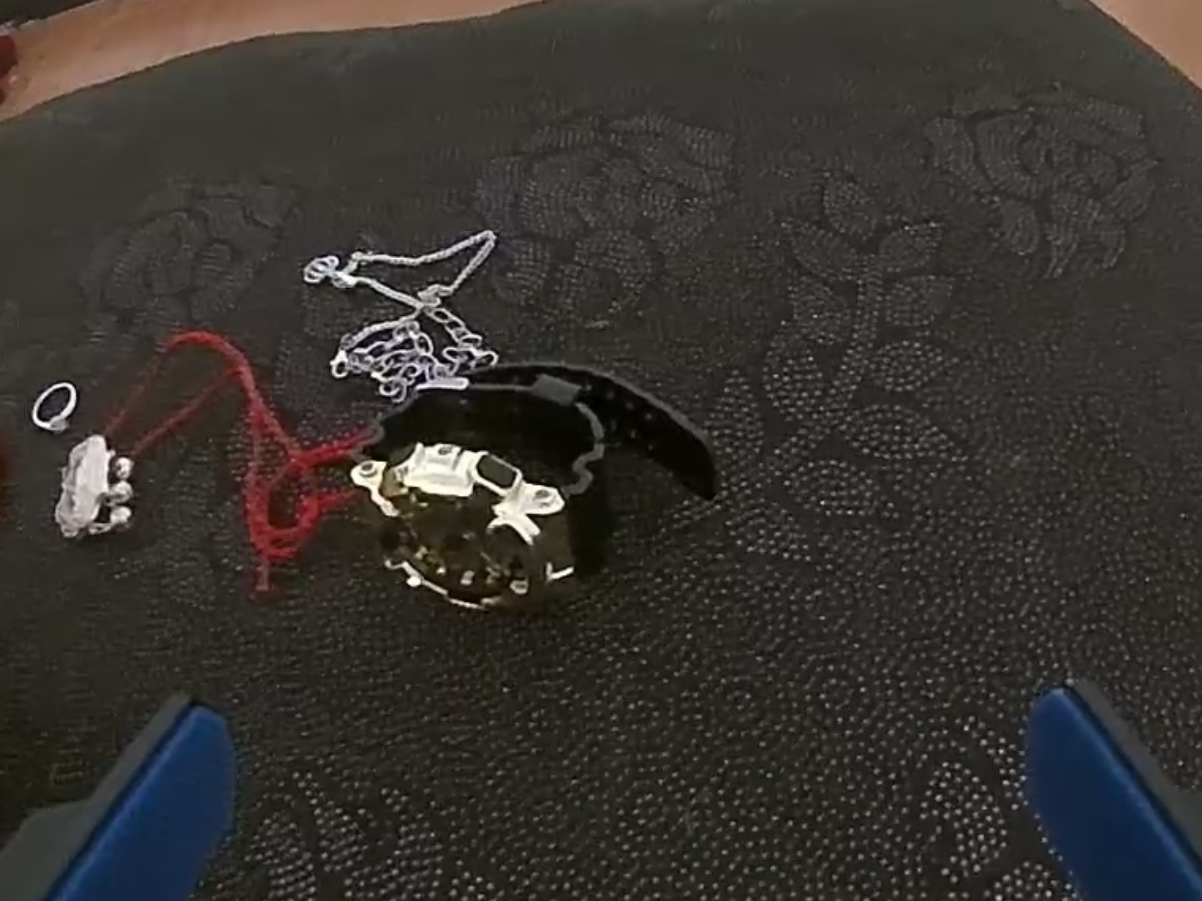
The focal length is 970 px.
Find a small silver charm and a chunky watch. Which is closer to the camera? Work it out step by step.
Small silver charm: pixel (97, 489), depth ~ 26.5 cm
Chunky watch: pixel (484, 475), depth ~ 21.4 cm
Comparison: 21.4 < 26.5
Closer: chunky watch
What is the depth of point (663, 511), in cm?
25.9
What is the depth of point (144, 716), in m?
0.23
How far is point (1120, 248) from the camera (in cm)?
29.9
